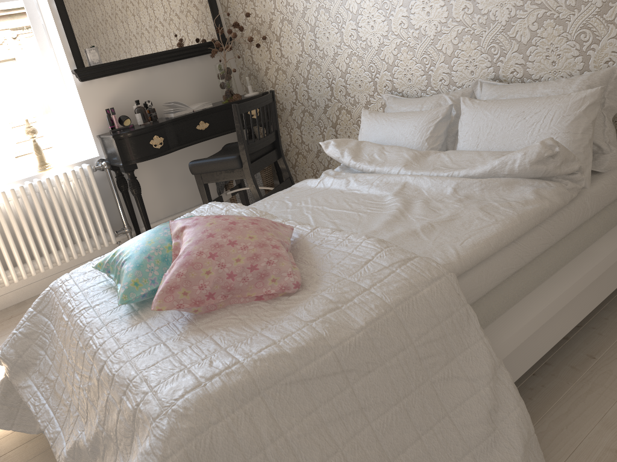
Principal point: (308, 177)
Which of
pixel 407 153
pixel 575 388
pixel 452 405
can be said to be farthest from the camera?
pixel 407 153

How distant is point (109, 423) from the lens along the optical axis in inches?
43.5

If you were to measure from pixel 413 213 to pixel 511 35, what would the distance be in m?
0.95

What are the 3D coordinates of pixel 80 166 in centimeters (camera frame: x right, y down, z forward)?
(-137, -6, 320)

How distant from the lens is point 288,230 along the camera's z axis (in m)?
1.52

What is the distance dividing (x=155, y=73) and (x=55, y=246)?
4.18 ft

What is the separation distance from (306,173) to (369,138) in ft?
3.99

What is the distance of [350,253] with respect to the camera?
4.43ft

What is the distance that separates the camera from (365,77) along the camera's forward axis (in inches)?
113

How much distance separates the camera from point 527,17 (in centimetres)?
204

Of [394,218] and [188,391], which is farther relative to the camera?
[394,218]

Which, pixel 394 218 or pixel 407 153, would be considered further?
pixel 407 153

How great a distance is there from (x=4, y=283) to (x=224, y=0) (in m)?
2.29

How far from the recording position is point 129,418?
1018 mm

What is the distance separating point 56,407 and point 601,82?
1982 millimetres

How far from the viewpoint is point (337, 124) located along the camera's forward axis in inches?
125

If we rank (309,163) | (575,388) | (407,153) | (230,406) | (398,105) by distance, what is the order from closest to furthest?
(230,406)
(575,388)
(407,153)
(398,105)
(309,163)

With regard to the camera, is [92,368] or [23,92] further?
[23,92]

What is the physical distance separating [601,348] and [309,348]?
3.45 feet

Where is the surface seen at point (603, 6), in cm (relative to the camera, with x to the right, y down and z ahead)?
(101, -58, 181)

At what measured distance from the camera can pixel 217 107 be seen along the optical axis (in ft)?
11.2

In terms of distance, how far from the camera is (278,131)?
3.19 meters

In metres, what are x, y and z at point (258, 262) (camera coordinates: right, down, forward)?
(-0.12, 0.21, 1.28)
